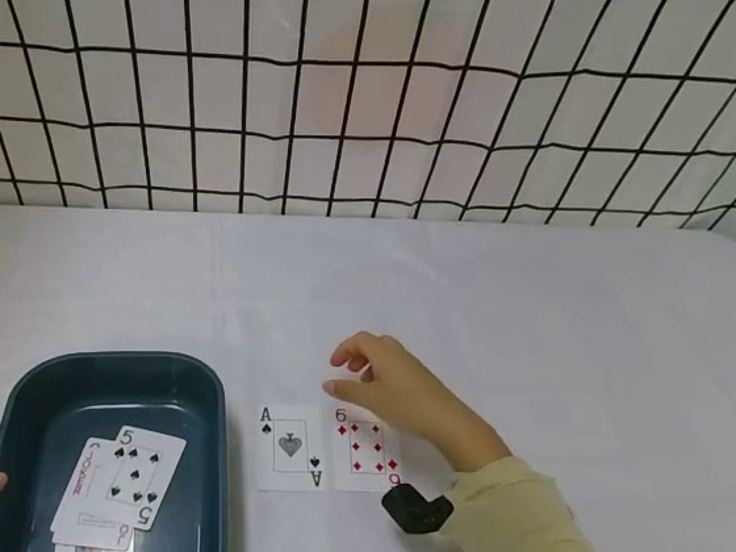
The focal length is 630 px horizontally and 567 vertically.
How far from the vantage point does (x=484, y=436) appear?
44.6cm

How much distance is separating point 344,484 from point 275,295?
230mm

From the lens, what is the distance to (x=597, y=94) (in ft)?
2.171

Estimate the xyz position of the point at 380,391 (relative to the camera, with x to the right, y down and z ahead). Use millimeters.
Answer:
(9, 95, 473)

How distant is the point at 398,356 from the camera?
0.495 m

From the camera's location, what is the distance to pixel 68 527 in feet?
1.395

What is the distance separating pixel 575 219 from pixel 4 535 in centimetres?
68.8

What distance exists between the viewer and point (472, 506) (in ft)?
1.348

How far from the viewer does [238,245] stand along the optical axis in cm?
68.1

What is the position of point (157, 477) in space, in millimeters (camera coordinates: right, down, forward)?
(-164, 176, 470)

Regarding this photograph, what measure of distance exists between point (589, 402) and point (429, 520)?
24.5cm

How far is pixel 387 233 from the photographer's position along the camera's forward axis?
735mm

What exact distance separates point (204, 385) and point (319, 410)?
0.117m

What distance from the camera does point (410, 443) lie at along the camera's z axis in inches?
21.32

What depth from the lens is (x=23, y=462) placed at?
1.462ft

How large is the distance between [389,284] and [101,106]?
1.160 ft

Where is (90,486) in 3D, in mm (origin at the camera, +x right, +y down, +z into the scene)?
(-213, 181, 453)
